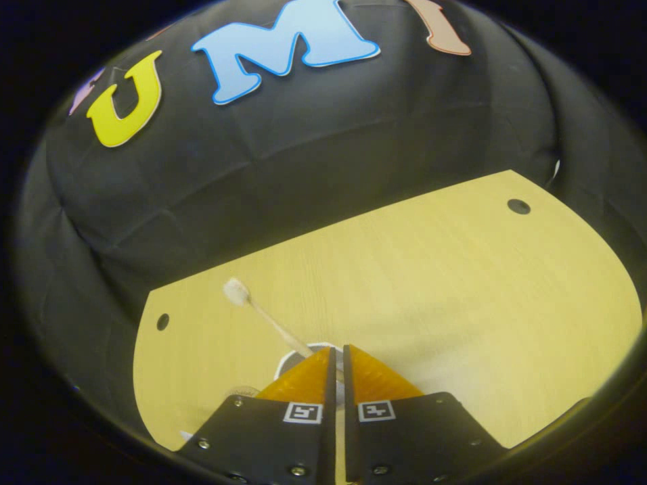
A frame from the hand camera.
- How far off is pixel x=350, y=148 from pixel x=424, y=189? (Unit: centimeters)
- About 21.3 centimeters, straight-line.
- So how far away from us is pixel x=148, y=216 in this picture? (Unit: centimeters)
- It's about 49.7 centimeters away.
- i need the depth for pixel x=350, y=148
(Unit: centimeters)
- Roughly 42.0 centimeters.
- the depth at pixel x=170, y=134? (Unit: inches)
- The depth is 14.6 inches.
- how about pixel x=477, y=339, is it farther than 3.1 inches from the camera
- yep
